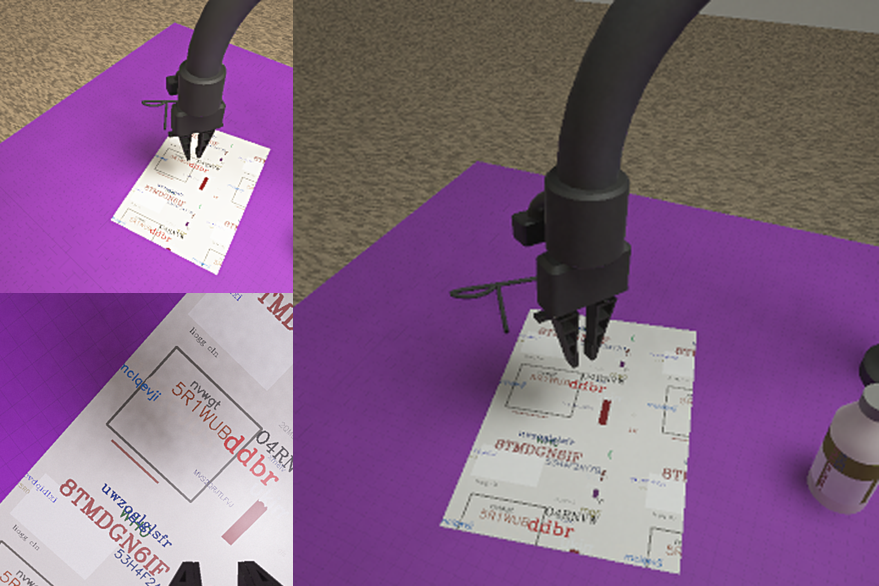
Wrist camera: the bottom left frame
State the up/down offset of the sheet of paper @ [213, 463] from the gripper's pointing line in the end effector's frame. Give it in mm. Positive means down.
-29

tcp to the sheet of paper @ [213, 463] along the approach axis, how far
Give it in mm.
84

